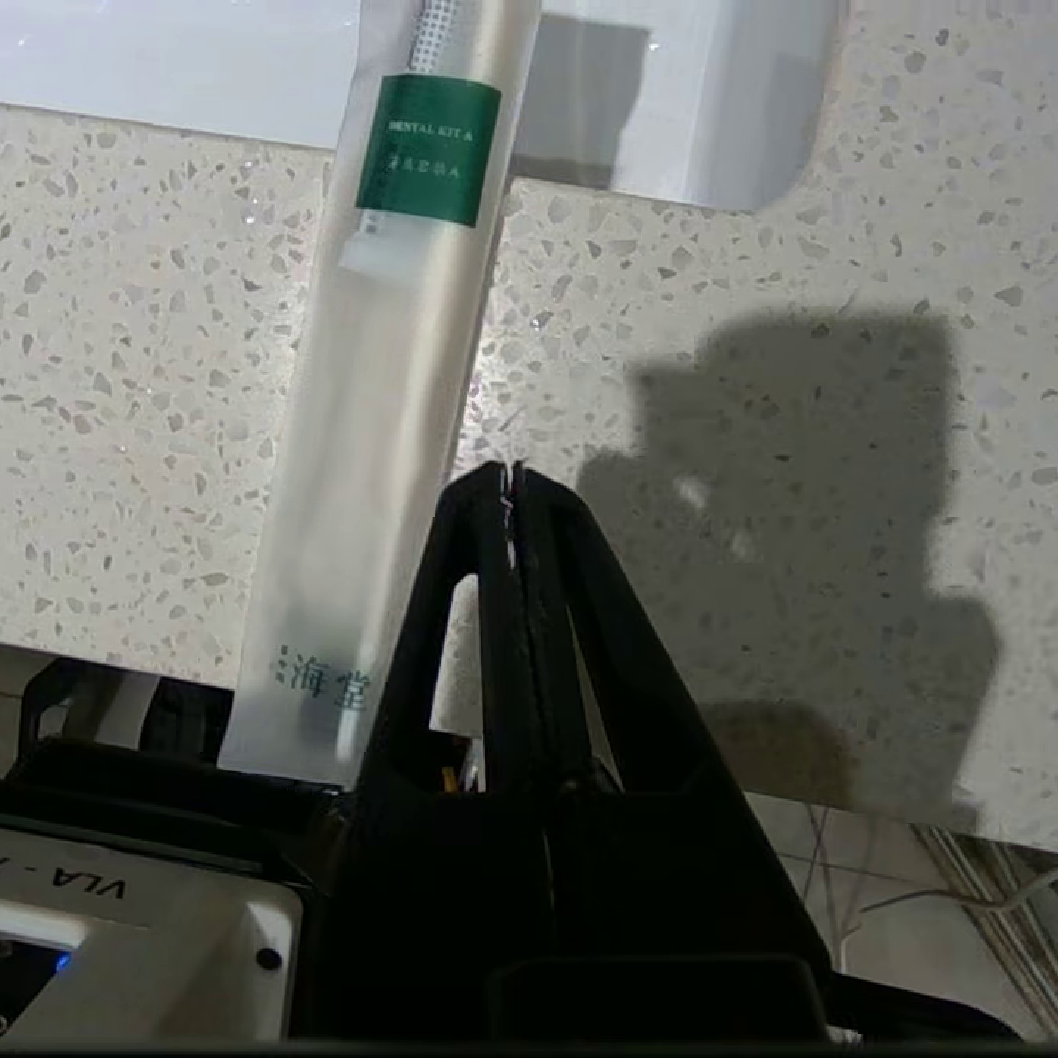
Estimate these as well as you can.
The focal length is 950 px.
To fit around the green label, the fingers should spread 2.5cm.
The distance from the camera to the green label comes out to 19.9cm.
